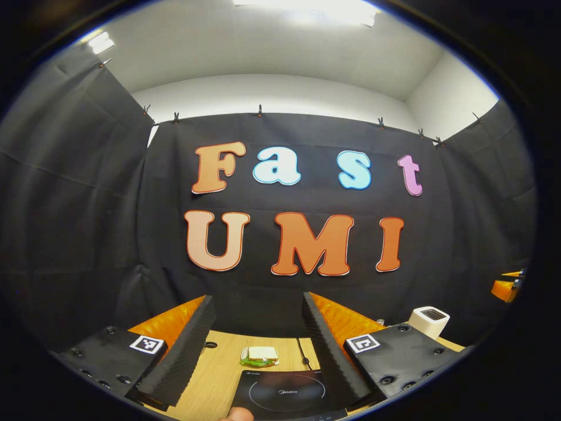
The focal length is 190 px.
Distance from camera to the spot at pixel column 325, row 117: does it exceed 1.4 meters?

Nope.

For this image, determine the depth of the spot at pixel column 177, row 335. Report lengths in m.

0.073

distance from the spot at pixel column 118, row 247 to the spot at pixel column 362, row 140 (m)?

1.358

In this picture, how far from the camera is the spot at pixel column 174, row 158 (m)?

0.946

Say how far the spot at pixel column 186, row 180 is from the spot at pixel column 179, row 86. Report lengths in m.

2.852

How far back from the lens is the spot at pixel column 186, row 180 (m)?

0.905

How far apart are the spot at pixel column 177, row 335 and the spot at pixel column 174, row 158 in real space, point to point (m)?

1.130

